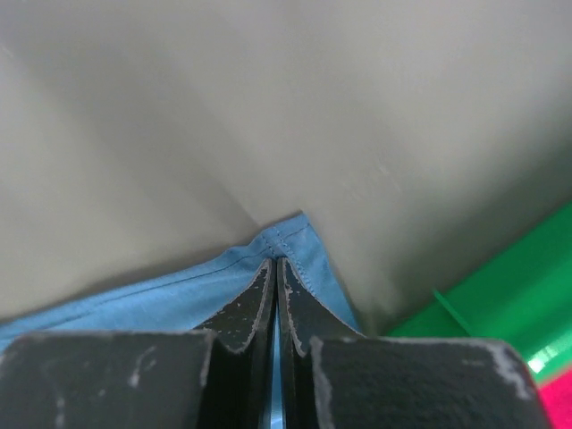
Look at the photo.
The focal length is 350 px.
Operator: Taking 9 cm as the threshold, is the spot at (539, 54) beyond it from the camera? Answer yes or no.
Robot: Yes.
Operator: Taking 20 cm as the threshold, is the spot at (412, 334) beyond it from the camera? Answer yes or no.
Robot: No.
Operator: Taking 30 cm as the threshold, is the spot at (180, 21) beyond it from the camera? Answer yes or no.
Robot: No.
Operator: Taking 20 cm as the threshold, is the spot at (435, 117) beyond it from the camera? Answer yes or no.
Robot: No.
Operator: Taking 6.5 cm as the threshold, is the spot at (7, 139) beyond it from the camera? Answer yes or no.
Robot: Yes.
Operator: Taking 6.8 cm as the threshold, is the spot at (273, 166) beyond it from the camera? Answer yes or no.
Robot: Yes.
